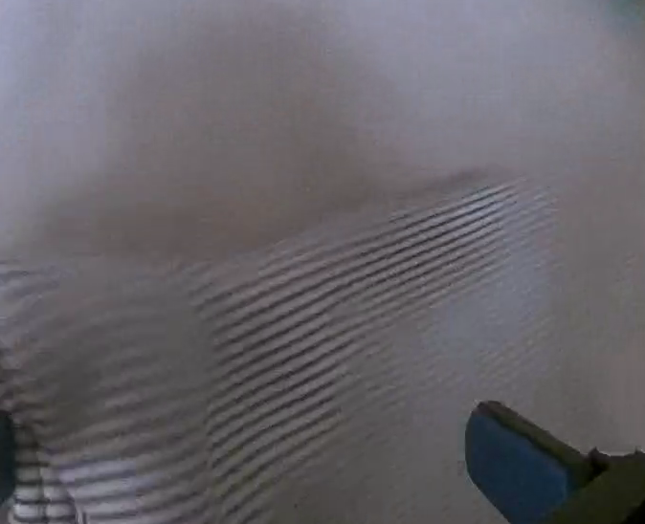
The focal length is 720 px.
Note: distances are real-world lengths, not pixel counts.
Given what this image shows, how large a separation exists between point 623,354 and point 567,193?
125mm

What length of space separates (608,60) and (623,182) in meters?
0.181

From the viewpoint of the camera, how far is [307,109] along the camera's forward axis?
29.3 centimetres

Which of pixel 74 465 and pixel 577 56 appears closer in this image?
pixel 74 465

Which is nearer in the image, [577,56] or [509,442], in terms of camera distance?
[509,442]

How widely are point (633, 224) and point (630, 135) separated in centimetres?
12.7

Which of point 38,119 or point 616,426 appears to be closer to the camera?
point 38,119

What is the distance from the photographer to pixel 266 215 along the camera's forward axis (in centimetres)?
25.8

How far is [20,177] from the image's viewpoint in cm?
18.6

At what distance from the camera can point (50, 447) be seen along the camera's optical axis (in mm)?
127

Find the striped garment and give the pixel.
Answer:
[167, 369]

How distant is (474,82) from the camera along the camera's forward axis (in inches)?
16.71

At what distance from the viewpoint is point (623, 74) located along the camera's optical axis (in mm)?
749

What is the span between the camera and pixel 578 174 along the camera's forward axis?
52.1 centimetres

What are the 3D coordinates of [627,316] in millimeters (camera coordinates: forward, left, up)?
(523, -237, -42)

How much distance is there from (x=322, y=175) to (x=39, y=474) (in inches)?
7.34

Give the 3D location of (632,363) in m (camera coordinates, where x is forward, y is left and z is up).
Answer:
(0.505, -0.234, -0.077)

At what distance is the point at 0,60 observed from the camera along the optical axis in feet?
0.620
